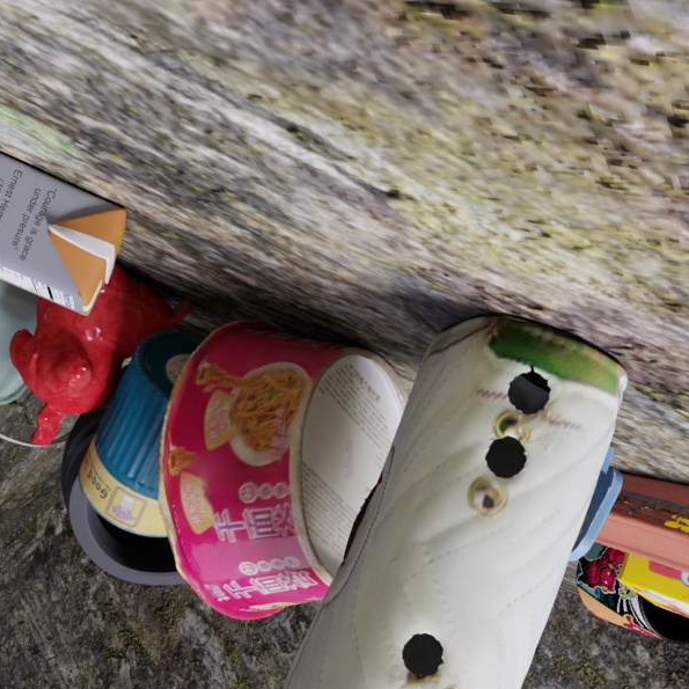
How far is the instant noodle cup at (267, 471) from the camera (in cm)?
61.3
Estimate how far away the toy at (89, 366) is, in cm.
67.5
